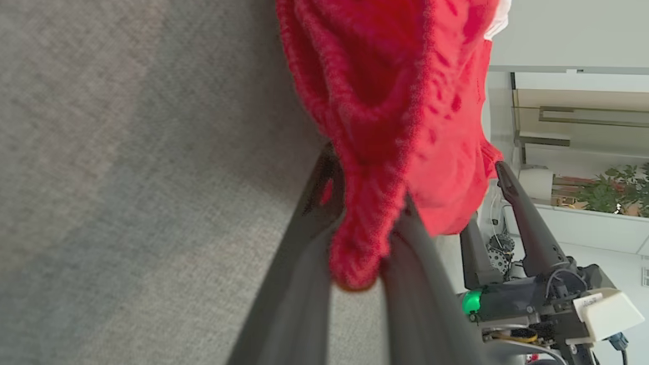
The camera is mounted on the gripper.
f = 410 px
[request] Checking: how far is the spot at (140, 153) from my camera right now, in inches?
[reply] 3.7 in
[request] Assess if the spot at (138, 241) is at a larger distance from the camera than the spot at (617, 117). True or false?
[reply] False
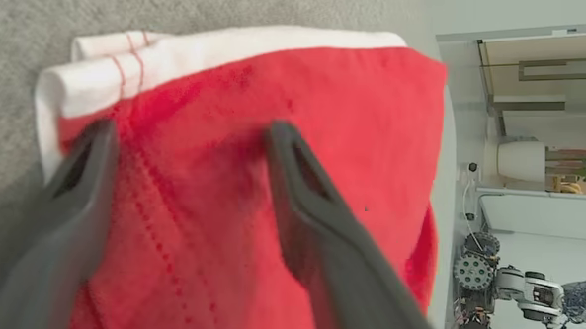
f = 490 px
[request] Checking: how far is the red cloth at pixel (185, 282) from my camera right now, in inches?
[reply] 3.7 in
[request] Assess if the spot at (533, 302) is at a larger distance from the camera than the spot at (184, 114). True or false?
[reply] True
